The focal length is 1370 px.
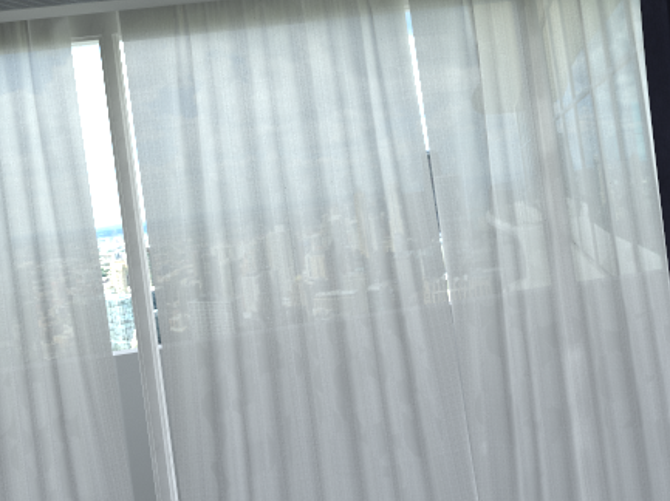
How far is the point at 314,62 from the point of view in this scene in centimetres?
532

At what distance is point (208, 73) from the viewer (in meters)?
5.22

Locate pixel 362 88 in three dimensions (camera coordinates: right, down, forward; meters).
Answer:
(0.11, -0.63, 5.26)

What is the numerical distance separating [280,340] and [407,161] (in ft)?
2.79

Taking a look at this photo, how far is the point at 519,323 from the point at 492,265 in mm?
266

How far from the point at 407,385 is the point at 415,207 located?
2.26 feet

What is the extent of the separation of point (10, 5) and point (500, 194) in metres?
1.99

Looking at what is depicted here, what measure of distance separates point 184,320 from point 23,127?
3.07 feet

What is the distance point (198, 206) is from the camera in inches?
203

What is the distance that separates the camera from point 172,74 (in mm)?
5241

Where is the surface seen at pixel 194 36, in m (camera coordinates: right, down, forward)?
(-0.54, -0.83, 5.26)

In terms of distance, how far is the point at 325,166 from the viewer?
17.4 feet

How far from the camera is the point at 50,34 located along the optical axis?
5.20m

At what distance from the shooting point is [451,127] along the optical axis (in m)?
5.35

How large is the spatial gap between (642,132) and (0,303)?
2.58 meters

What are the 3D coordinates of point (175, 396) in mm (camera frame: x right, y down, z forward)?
(-589, 540, 5197)

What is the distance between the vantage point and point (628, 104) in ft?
17.9

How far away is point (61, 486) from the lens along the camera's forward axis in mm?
5228
